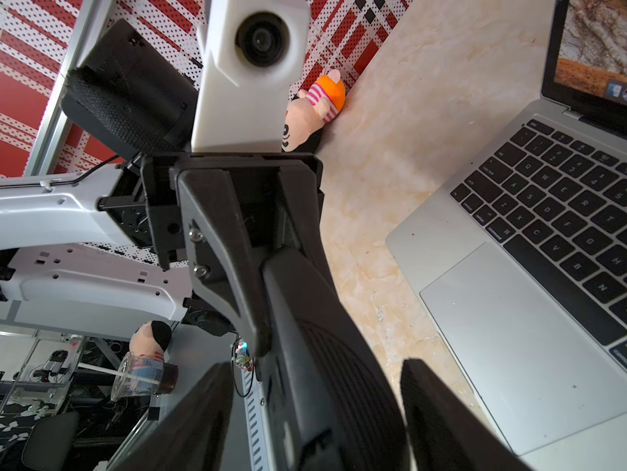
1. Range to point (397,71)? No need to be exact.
Point (397,71) sits about 471 mm away.
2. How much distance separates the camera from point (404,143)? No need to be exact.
391 mm or so.
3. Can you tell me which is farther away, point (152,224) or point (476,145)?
That would be point (476,145).
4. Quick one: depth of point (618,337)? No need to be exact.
Around 174 mm.
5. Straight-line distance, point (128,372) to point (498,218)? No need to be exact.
About 799 mm.
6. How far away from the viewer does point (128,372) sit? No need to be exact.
Point (128,372) sits about 634 mm away.
